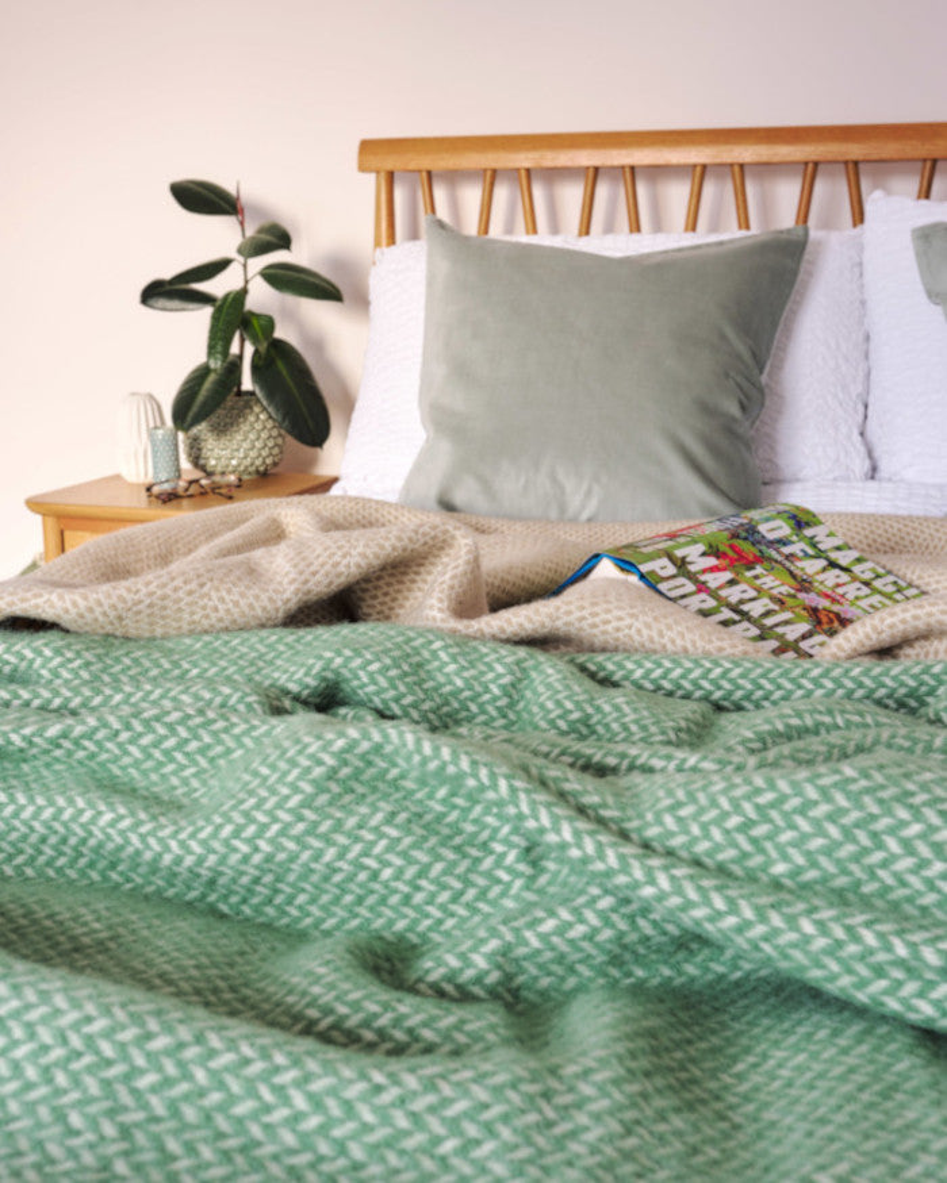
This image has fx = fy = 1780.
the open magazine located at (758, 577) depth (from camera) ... 172.5 cm
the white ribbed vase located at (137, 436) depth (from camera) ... 270.7 cm
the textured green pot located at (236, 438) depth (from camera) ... 266.1 cm
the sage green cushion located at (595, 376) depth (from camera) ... 217.3 cm
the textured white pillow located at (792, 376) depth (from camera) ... 233.0 cm
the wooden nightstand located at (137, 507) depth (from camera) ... 251.0 cm
